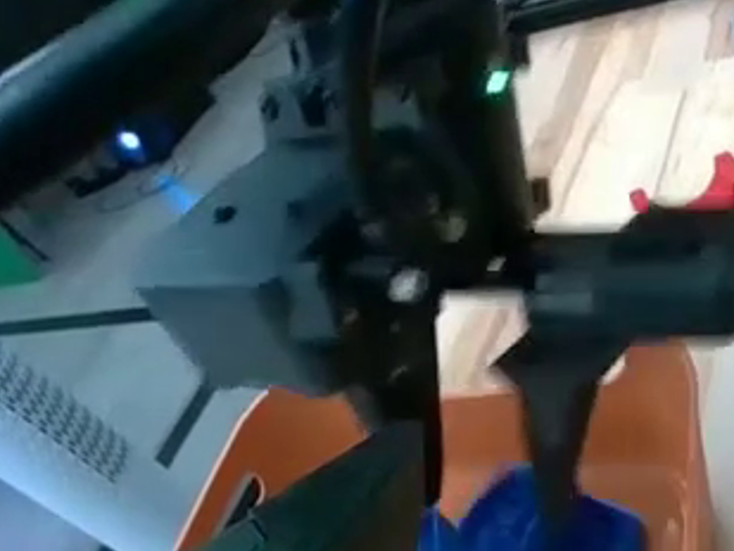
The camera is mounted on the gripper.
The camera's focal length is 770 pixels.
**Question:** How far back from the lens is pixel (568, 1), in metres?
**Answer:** Approximately 0.672 metres.

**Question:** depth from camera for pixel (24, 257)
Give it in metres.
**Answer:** Approximately 3.327 metres.

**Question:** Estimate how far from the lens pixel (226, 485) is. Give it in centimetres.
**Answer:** Approximately 34.7 centimetres.

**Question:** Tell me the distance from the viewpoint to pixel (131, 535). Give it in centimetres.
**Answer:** Approximately 154.3 centimetres.

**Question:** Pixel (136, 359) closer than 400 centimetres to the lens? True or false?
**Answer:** True.

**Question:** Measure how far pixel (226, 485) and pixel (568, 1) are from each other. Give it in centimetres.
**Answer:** Approximately 52.3 centimetres.

